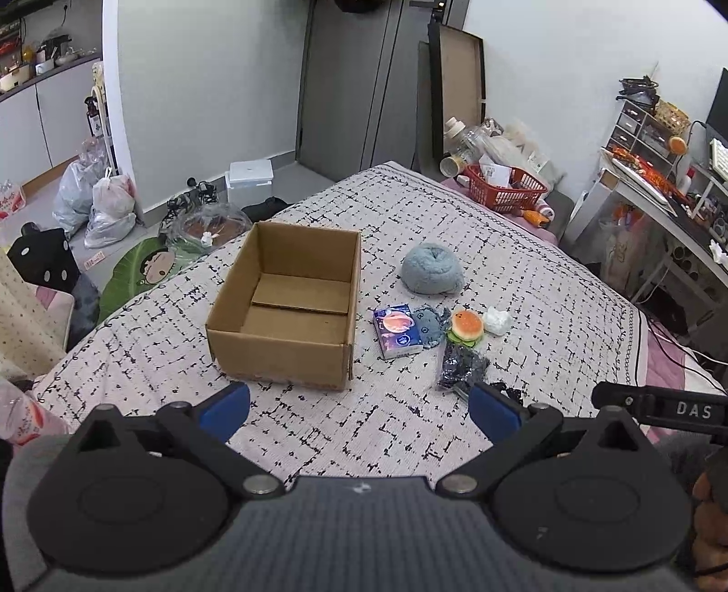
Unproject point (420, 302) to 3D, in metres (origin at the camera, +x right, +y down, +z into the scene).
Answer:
(0.091, -0.002, 0.509)

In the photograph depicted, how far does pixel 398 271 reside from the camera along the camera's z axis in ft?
1.800

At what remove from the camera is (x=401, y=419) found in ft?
1.204

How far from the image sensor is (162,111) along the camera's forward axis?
0.975 metres

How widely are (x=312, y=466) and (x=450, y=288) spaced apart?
32.6cm

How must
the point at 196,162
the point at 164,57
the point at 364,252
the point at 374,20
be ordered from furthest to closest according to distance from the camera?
the point at 196,162
the point at 374,20
the point at 164,57
the point at 364,252

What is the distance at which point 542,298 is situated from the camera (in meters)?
0.539

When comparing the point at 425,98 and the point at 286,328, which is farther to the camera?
the point at 425,98

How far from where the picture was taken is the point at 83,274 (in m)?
0.969

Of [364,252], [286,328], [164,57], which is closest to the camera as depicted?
[286,328]

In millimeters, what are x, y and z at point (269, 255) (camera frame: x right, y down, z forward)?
(-135, -72, 484)

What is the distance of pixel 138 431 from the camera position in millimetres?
73

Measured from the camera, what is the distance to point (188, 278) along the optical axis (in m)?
0.467

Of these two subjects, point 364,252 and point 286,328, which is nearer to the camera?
point 286,328

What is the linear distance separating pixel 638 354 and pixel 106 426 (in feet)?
2.429

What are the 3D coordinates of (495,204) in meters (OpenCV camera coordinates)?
(0.320, -0.236, 0.738)

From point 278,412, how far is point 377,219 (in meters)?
0.407

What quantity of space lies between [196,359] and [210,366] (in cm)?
2.3

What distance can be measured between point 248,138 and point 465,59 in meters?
1.024

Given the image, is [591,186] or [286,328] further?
[591,186]

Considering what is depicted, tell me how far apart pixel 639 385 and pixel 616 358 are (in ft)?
0.235

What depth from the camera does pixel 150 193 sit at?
115.7 centimetres

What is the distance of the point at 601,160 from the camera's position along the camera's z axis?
599 millimetres
